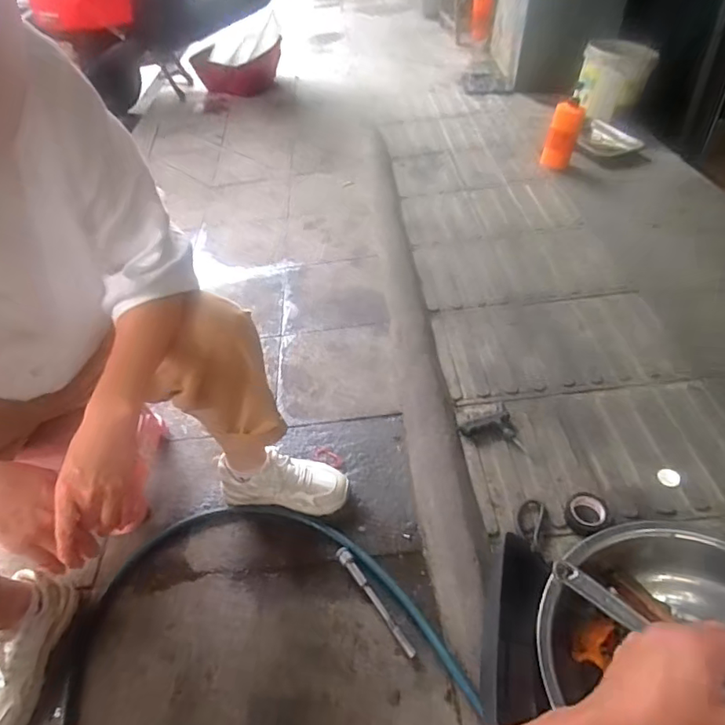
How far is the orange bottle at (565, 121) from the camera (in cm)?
162.2
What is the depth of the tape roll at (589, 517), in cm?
89.1
